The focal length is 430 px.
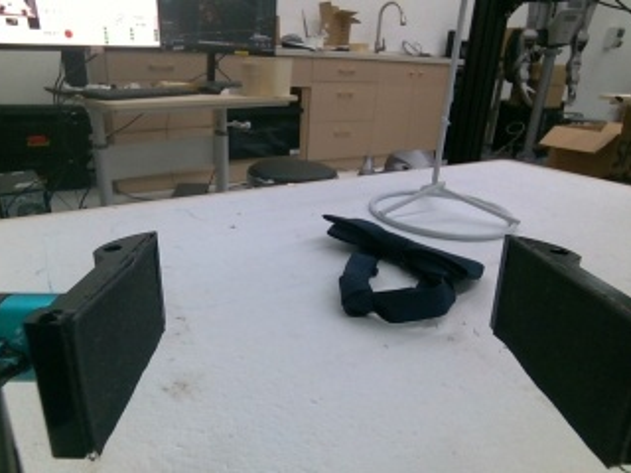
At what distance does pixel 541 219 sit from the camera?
1.426 feet

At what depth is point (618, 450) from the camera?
70 mm

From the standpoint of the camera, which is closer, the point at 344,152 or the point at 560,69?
the point at 344,152

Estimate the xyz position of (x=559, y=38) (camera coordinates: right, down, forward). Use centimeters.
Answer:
(162.5, -132.8, 296.3)

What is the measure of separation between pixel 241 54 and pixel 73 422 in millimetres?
2022

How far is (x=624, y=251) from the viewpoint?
14.59 inches

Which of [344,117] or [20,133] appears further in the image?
[344,117]

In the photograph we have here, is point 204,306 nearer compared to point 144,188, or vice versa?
point 204,306

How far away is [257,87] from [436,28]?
7.831ft

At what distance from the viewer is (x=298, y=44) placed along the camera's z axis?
278.6 cm

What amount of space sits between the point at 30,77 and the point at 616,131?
10.247 feet

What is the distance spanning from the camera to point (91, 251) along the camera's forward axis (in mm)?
304

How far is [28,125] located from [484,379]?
2718mm

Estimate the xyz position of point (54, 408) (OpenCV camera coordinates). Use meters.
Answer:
(-0.040, 0.027, 0.063)

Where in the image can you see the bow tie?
[401, 269]

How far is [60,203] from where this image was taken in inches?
86.38

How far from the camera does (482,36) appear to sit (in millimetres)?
1603

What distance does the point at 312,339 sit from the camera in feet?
0.737
